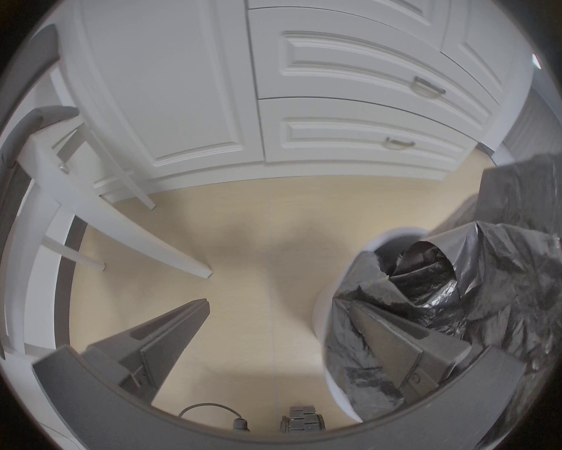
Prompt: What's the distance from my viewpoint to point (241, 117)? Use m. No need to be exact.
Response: Its depth is about 0.30 m.

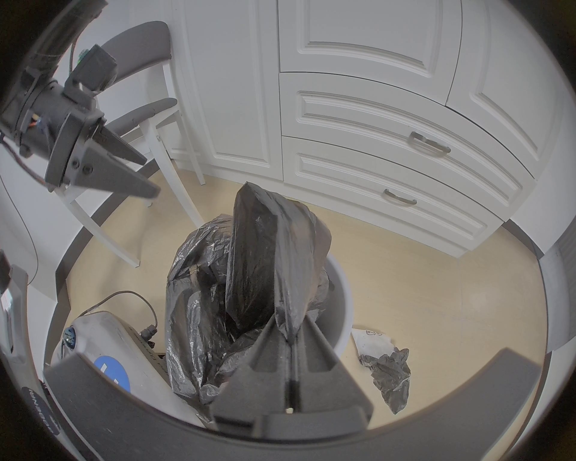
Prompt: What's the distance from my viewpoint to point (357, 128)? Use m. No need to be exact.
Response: Its depth is about 0.33 m.

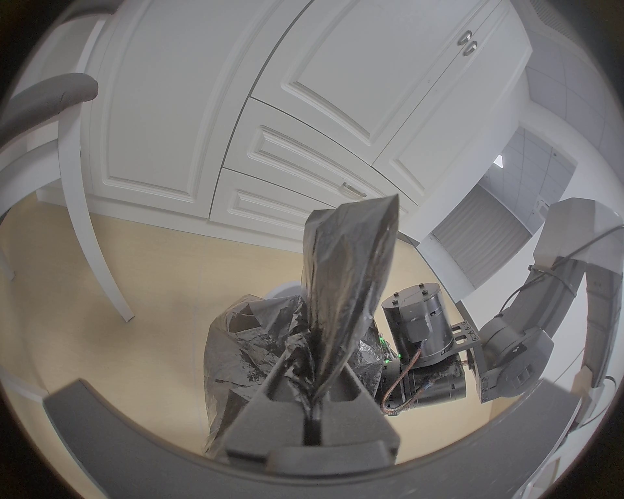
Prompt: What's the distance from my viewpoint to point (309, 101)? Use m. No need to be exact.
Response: Its depth is about 0.31 m.

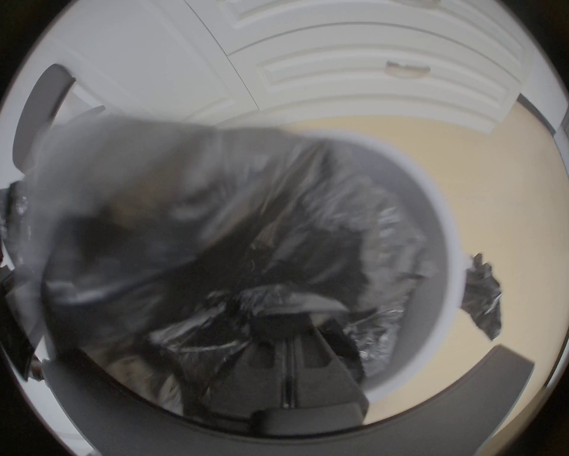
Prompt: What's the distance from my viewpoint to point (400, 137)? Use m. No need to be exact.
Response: Its depth is about 0.30 m.

